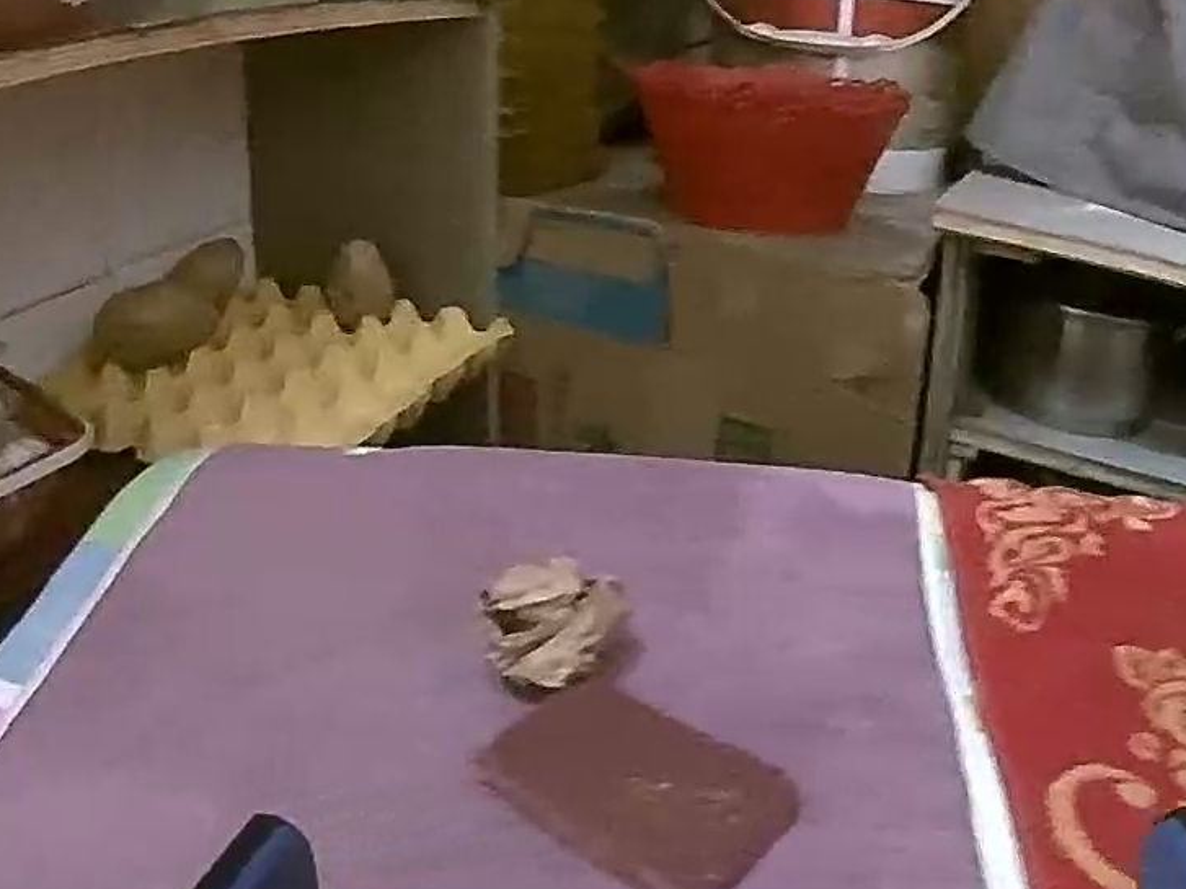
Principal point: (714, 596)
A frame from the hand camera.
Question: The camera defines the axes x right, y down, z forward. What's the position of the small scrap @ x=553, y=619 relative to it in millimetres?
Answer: (-54, 25, 322)

